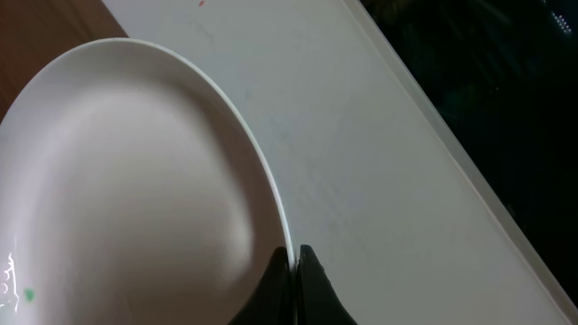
depth check: the white plate seen at (134, 182) vs the surface at (497, 223), which is farther
Return JSON.
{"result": "surface at (497, 223)"}

Please tell me the depth of the surface at (44, 152) as seen from the camera. Measure in cm. Return JSON.
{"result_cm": 14.2}

Depth of the surface at (433, 72) from the viewer? Measure in cm. Return JSON.
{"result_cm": 53.5}

Any idea how far the surface at (165, 36) is from the white plate seen at (134, 182)? Measure in cm. Return JSON.
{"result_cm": 51.9}

Determine whether the surface at (404, 250) is positioned at a distance of less than 90 cm from the camera. Return JSON.
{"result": true}

